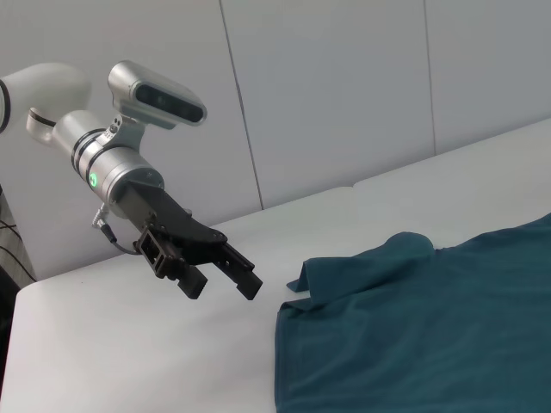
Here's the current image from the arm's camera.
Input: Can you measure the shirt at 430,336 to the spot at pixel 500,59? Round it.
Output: That's roughly 69 cm.
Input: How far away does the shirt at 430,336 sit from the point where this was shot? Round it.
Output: 51 cm.
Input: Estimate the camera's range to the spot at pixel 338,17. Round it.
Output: Approximately 86 cm.
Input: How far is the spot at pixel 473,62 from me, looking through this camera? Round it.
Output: Depth: 98 cm.
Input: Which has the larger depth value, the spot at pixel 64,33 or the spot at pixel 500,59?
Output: The spot at pixel 500,59 sits farther back.
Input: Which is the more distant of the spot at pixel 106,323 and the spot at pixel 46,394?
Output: The spot at pixel 106,323 lies farther out.
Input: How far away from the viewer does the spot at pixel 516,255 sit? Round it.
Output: It's about 63 cm away.
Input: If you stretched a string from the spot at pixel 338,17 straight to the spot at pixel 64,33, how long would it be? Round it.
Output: approx 42 cm
